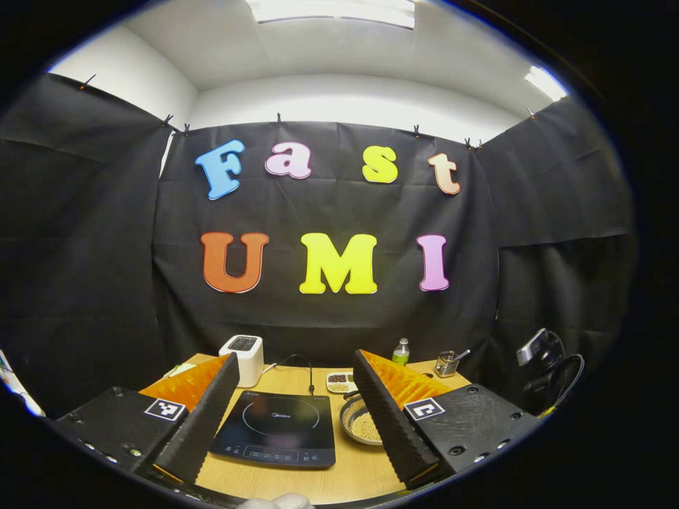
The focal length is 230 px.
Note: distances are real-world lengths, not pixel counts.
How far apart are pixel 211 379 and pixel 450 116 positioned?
2.02 metres

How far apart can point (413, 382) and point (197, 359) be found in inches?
37.36

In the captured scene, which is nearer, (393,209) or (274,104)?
(393,209)

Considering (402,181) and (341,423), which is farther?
(402,181)

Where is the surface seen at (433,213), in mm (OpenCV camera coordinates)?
(469, -229, 1038)

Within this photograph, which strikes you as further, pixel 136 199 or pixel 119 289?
pixel 136 199

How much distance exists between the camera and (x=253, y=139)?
0.94 metres

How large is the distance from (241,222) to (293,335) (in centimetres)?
60.0

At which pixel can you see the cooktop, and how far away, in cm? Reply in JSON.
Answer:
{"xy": [278, 428], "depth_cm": 35.9}

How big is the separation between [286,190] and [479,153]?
47.31 inches

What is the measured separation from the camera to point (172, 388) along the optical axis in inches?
2.80

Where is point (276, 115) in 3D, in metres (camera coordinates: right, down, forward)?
(-0.315, -0.892, 1.011)

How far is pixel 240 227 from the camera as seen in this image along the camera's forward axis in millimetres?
907

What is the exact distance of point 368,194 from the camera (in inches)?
39.19

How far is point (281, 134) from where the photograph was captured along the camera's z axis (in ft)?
3.15

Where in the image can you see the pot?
[361, 423]

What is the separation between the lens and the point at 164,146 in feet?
2.70

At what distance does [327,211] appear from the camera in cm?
97.0

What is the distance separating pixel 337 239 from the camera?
970mm
